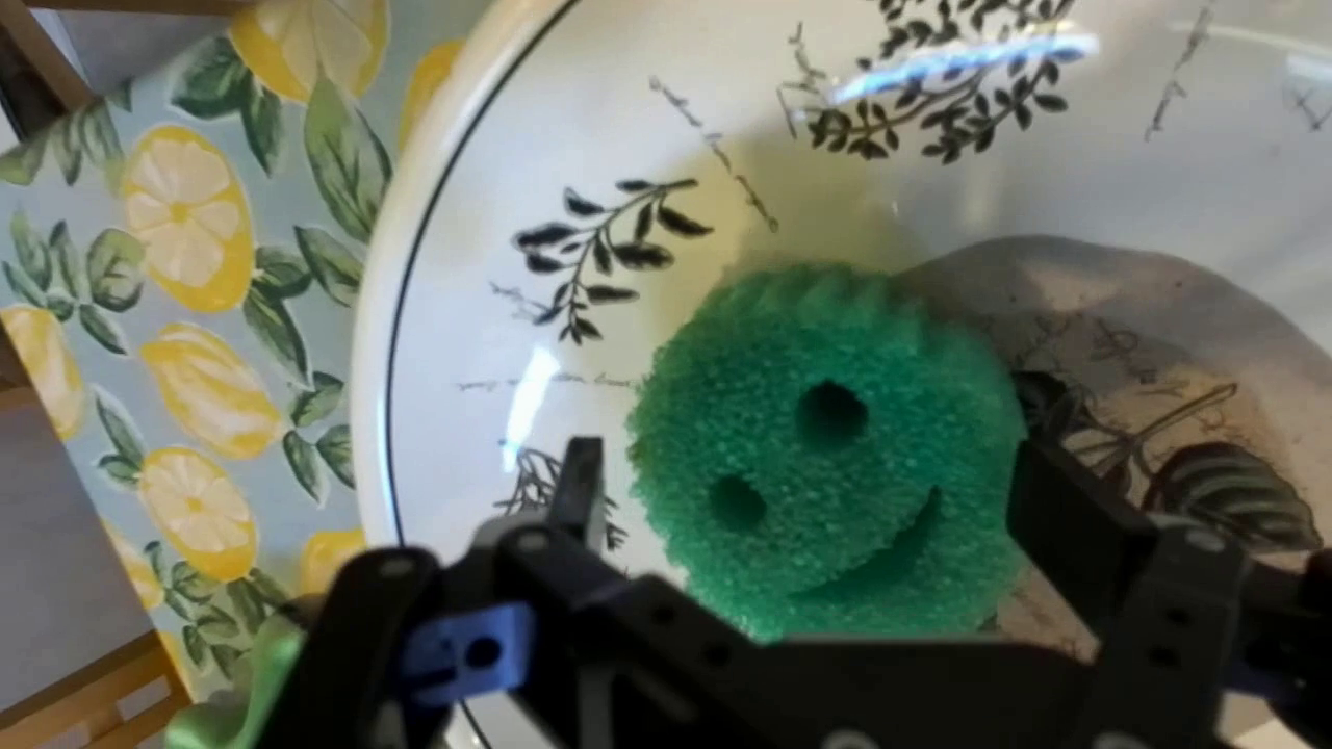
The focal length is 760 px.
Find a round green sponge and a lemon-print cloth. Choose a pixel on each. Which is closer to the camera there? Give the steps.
Round green sponge: at (825, 419), depth ≈ 17.3 cm
Lemon-print cloth: at (191, 199), depth ≈ 30.9 cm
Comparison: 17.3 < 30.9
Closer: round green sponge
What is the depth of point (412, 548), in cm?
11.1
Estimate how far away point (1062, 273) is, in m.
0.18
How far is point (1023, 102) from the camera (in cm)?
16.5
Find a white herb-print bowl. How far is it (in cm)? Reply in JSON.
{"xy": [1052, 154], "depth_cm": 16.8}
